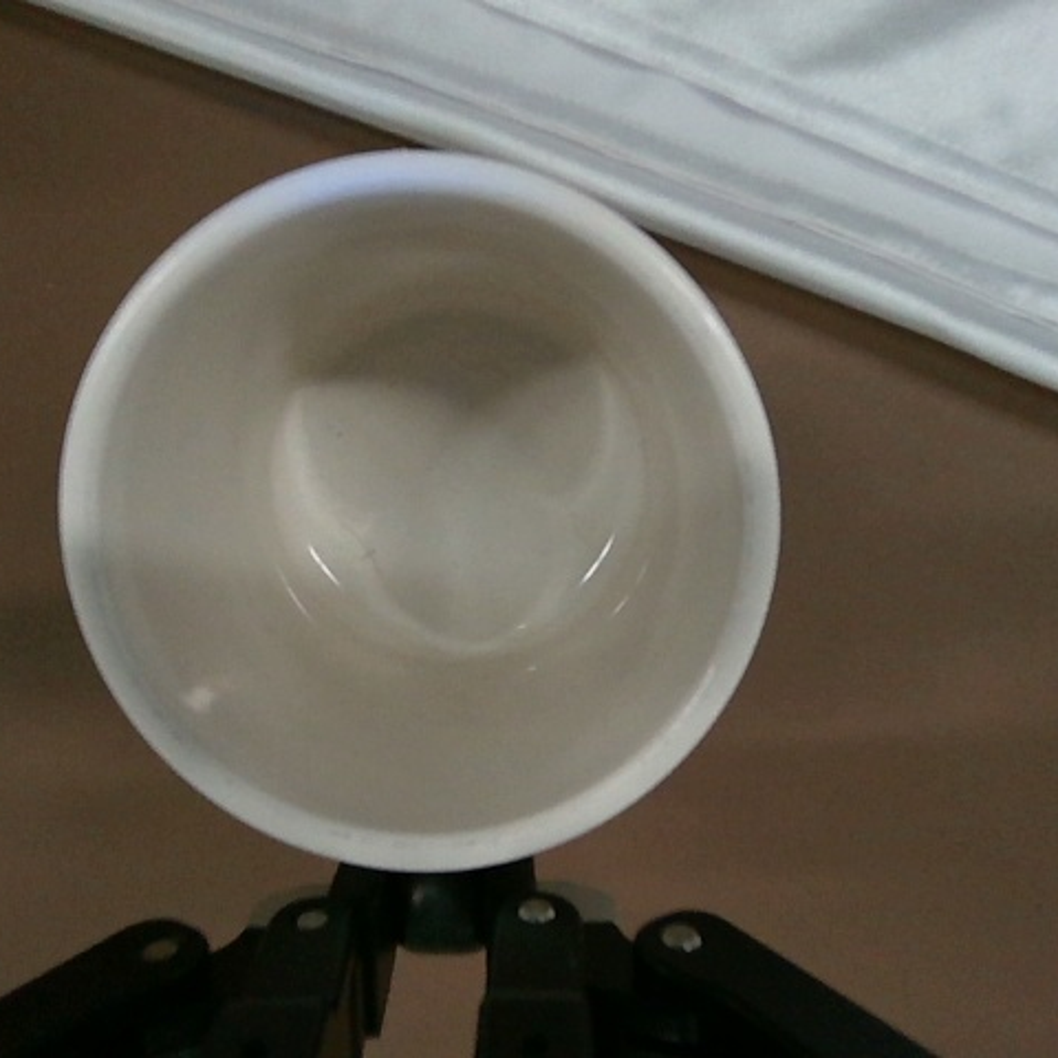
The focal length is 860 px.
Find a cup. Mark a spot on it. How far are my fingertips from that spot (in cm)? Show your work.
Where the fingertips would meet: at (445, 843), depth ≈ 16.4 cm
Cup: at (419, 497), depth ≈ 18.6 cm
Ahead = object depth - fingertip depth = 18.6 - 16.4 = 2.2 cm
Right of the fingertips ≈ -0.7 cm
Down from the fingertips ≈ -6.7 cm
Total distance = sqrt(ahead^2 + right^2 + down^2) = sqrt(2.2^2 + (-0.7)^2 + (-6.7)^2) = 7.1 cm
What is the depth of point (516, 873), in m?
0.131
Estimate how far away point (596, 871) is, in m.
0.241
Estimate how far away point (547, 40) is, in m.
0.209
